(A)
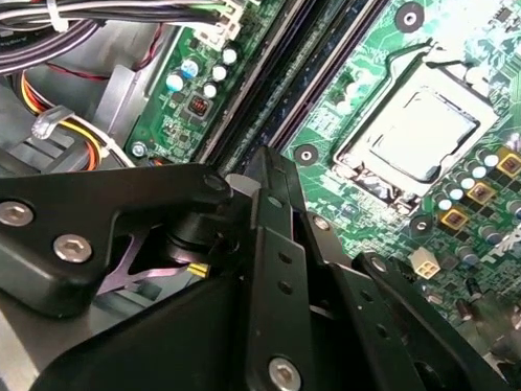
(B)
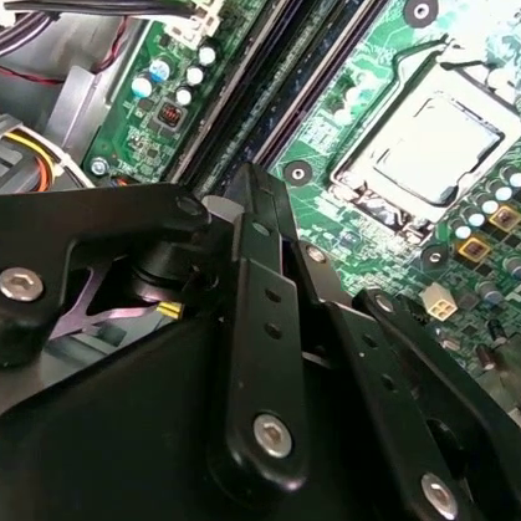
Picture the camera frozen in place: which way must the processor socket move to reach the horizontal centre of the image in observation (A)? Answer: Left
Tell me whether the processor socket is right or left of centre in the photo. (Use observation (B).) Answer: Right
